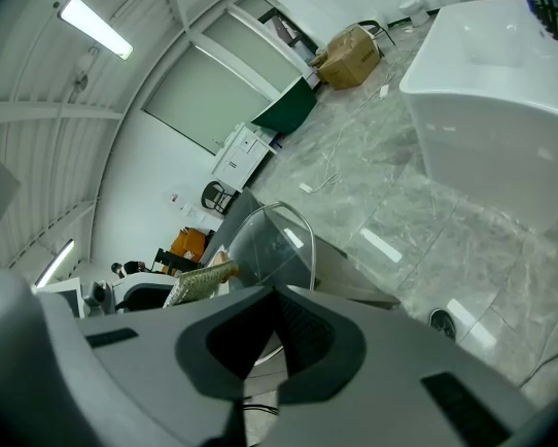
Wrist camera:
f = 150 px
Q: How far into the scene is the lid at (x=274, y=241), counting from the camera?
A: 0.29 m
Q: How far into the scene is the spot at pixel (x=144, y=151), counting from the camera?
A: 2.22 m
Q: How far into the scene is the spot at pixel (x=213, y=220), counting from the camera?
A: 3.02 m
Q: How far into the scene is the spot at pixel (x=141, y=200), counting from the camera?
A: 2.59 m
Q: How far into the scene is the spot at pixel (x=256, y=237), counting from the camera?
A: 0.34 m
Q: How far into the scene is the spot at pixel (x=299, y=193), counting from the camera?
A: 1.62 m
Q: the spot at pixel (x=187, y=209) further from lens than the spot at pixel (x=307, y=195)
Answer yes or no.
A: Yes
